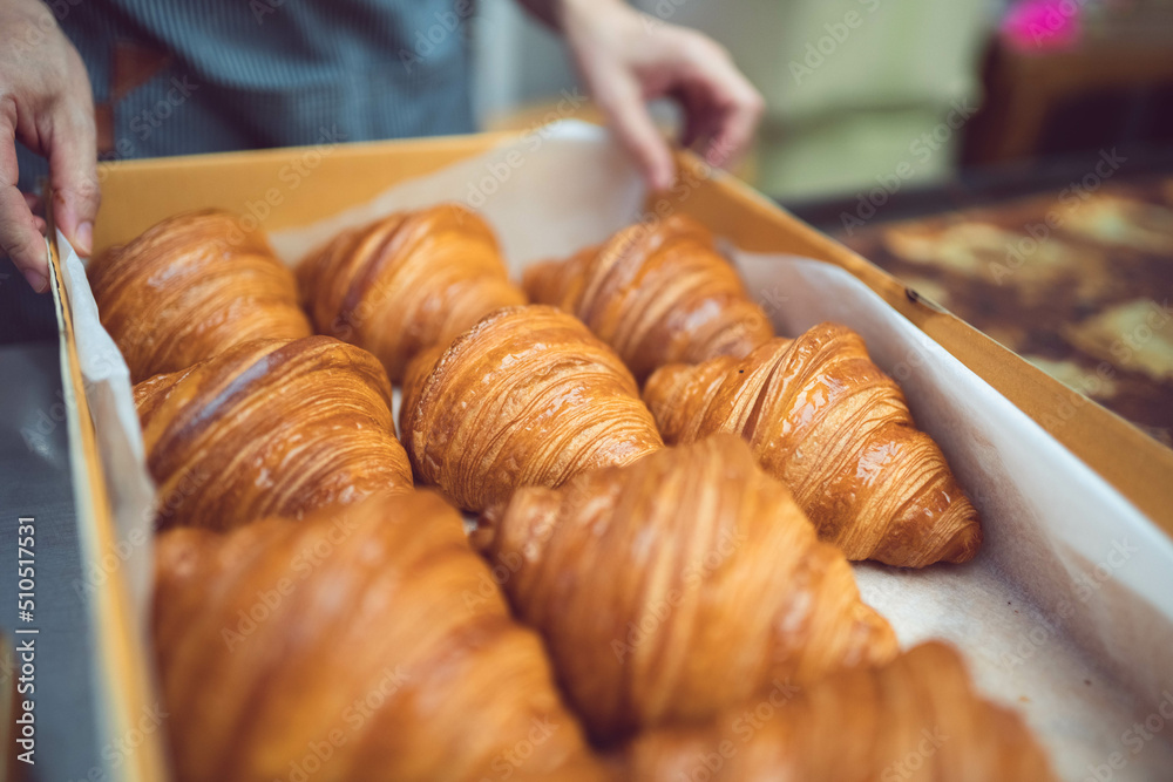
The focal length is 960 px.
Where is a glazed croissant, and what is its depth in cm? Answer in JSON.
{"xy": [678, 586], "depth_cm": 26.3}
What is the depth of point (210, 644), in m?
0.25
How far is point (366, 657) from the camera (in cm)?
24.3
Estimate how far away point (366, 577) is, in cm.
25.1
